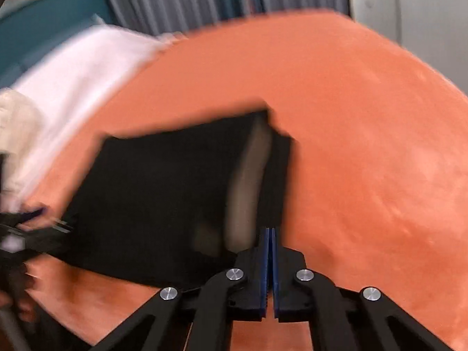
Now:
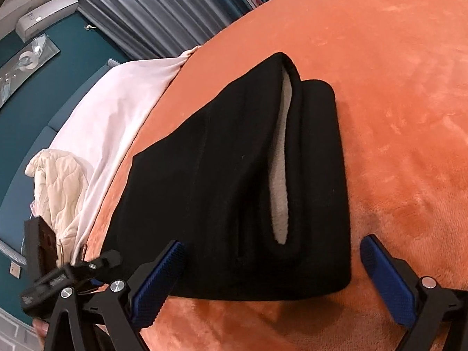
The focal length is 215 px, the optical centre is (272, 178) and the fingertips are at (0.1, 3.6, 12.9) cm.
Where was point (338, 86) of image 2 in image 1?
[300, 141]
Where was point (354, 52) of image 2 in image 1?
[324, 111]
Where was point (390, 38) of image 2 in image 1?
[359, 109]
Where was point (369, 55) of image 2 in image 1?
[335, 120]
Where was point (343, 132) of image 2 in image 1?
[294, 182]
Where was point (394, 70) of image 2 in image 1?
[350, 141]
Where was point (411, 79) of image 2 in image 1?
[361, 154]
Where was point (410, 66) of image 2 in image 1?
[364, 142]
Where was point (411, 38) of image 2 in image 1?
[377, 114]
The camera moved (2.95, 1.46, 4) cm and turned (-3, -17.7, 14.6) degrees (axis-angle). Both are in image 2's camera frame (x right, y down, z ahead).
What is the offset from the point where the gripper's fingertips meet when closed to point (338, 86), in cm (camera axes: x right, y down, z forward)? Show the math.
Match in image 1: (300, 141)
Lens distortion: too large to triangulate
Estimated depth ≈ 18.2 cm
Right of the camera ≈ 6.1 cm
Down from the camera ≈ -8.6 cm
Offset = (right, down, depth) - fingertips = (6.1, -8.6, 18.2) - (0.1, 3.6, 12.9) = (6.0, -12.2, 5.3) cm
Would closing now pinch that exact spot? no
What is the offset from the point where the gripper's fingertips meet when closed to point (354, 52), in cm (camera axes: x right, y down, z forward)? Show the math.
Match in image 1: (324, 111)
Lens distortion: too large to triangulate
Estimated depth ≈ 20.0 cm
Right of the camera ≈ 9.2 cm
Down from the camera ≈ -14.3 cm
Offset = (right, down, depth) - fingertips = (9.2, -14.3, 20.0) - (0.1, 3.6, 12.9) = (9.1, -17.9, 7.1) cm
Would closing now pinch that exact spot? no
